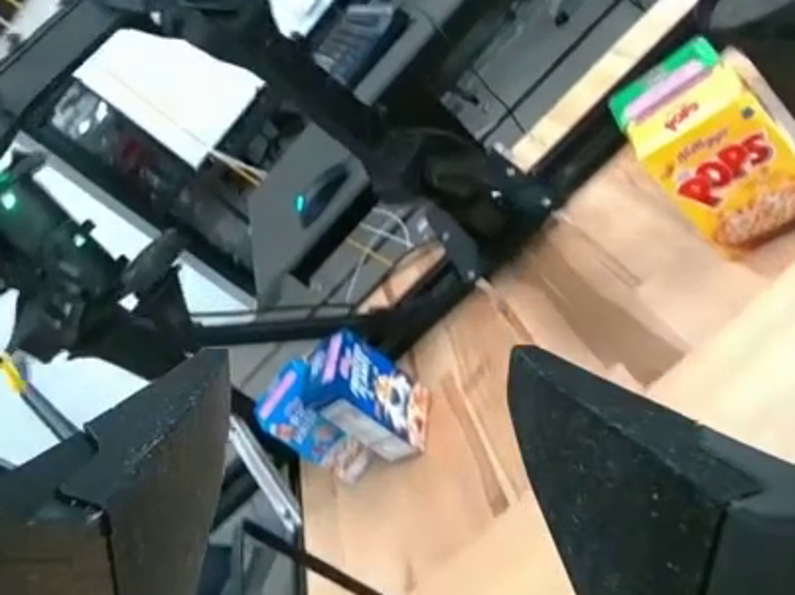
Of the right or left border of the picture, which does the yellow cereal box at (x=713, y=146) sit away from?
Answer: left
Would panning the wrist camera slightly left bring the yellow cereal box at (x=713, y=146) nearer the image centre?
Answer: no
